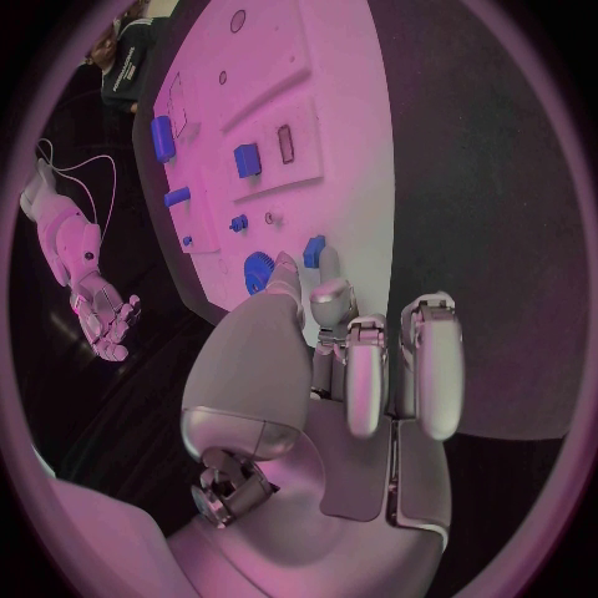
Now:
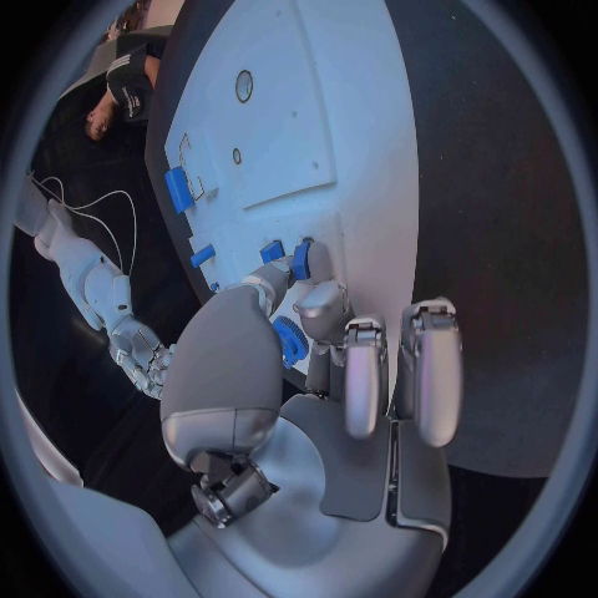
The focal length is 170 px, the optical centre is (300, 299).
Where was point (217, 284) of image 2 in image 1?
[190, 239]
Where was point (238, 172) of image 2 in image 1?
[222, 92]
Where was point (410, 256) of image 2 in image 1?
[387, 120]
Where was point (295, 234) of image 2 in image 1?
[271, 129]
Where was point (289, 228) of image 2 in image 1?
[265, 124]
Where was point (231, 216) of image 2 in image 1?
[209, 147]
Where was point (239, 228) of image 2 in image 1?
[217, 157]
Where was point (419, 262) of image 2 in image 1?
[397, 125]
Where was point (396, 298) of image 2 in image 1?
[380, 173]
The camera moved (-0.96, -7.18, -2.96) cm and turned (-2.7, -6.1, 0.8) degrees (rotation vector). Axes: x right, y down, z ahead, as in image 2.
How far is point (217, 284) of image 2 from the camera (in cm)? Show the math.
Same point in image 1: (190, 239)
Lens distortion: too large to triangulate
Depth by eye ~ 29.6 cm
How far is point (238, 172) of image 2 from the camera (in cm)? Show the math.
Same point in image 1: (222, 92)
Lens distortion: too large to triangulate
Depth by eye ~ 13.9 cm
